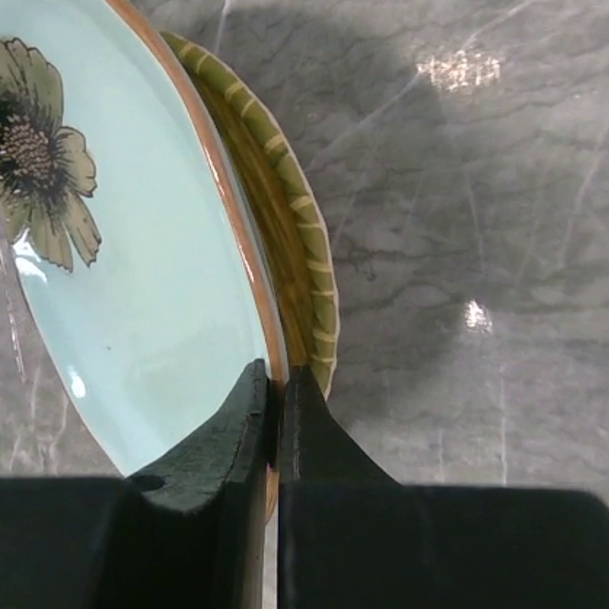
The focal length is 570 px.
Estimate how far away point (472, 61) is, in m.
0.173
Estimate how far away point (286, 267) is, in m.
0.152
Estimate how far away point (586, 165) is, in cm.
16.5
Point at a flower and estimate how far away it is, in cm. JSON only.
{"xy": [42, 169], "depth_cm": 22.9}
